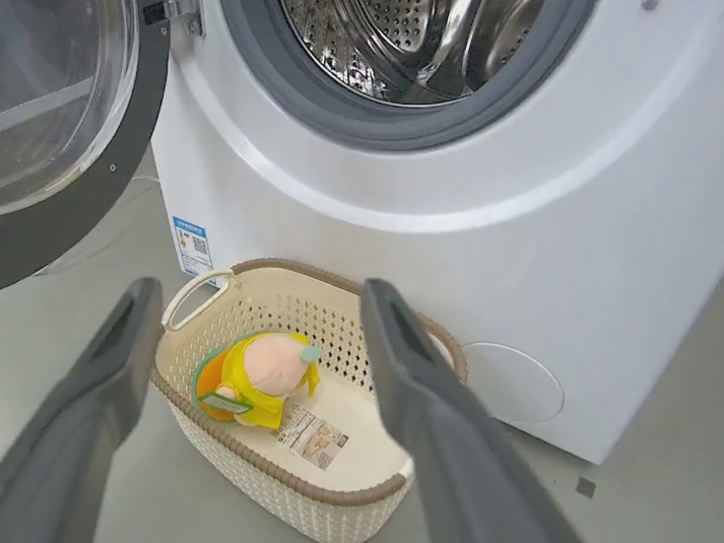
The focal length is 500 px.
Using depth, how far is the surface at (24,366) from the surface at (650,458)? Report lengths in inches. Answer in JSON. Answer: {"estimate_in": 31.8}
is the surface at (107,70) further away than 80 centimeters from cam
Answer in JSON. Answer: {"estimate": false}
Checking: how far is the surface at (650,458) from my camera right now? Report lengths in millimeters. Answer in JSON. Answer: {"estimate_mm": 627}
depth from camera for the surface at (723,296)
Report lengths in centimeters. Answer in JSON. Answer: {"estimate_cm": 84.8}
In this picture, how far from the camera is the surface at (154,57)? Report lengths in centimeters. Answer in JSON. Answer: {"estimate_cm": 49.0}
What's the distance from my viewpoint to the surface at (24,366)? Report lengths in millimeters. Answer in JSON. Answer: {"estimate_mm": 649}
